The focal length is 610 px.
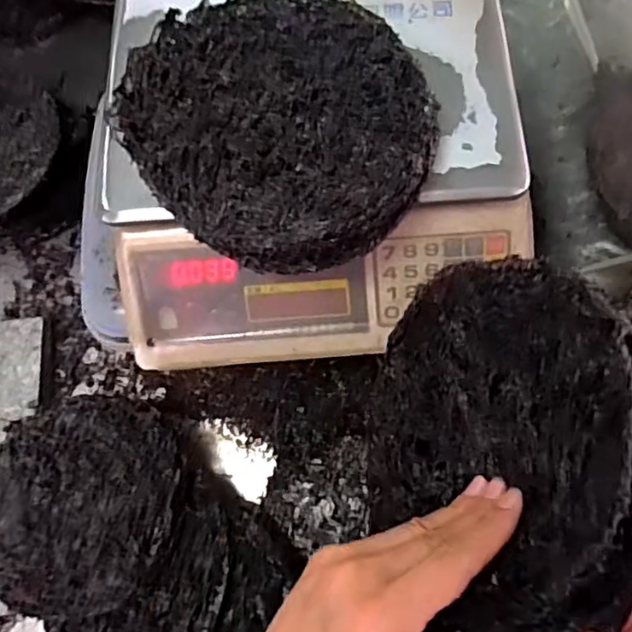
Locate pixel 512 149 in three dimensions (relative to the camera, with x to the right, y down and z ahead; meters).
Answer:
(0.149, -0.126, 0.445)

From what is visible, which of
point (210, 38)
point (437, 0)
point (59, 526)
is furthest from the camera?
point (59, 526)

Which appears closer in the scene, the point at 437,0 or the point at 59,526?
the point at 437,0

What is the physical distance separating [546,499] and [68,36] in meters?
0.882

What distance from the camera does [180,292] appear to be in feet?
1.641

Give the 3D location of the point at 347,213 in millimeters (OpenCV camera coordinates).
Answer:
(21, -66, 392)

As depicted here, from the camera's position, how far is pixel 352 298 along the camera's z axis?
49.4 cm

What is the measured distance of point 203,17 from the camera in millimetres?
447

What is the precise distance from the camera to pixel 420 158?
402 millimetres

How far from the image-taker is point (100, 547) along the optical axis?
2.006 ft

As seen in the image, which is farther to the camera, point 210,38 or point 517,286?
point 210,38

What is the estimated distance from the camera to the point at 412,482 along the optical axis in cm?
35.5

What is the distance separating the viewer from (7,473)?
2.145ft

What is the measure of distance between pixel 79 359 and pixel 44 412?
0.255 ft

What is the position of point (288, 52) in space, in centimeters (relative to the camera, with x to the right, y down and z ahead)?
(-2.0, -19.1, 43.7)

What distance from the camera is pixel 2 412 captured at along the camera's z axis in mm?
677

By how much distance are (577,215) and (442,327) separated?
288 millimetres

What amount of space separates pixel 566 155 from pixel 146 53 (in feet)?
1.291

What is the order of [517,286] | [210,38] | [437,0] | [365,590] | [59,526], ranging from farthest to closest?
[59,526] → [437,0] → [210,38] → [517,286] → [365,590]

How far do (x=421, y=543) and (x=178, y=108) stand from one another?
0.322m

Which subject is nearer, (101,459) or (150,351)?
(150,351)

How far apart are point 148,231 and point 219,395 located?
0.849ft

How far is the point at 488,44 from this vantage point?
0.477 metres
